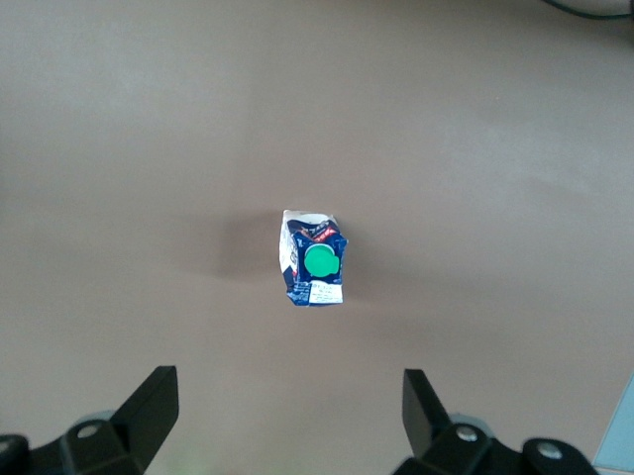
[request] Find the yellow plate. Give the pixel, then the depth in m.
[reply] I'd need a view that shows the yellow plate, and this one doesn't.
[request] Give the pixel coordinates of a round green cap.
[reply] (321,258)
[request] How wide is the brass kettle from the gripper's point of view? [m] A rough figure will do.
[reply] I don't see any brass kettle in this image.
